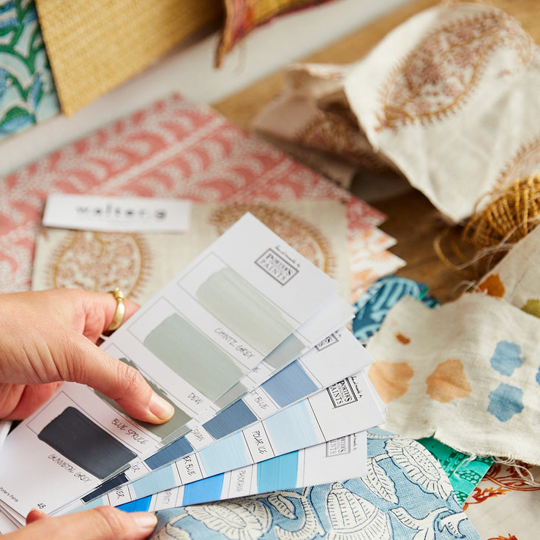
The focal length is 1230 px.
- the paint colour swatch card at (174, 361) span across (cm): 7
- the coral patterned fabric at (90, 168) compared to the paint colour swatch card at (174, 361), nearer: paint colour swatch card
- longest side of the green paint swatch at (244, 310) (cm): 5
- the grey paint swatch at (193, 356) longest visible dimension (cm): 5
